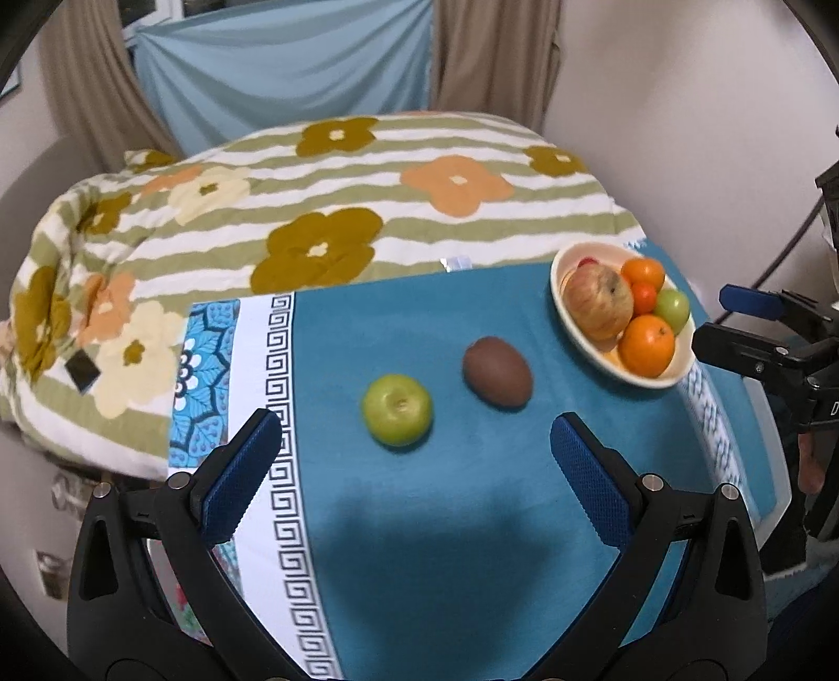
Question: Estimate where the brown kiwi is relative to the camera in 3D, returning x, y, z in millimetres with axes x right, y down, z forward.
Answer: (63, 45, 243)

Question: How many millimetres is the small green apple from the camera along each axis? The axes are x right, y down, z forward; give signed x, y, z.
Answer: (-13, 60, 214)

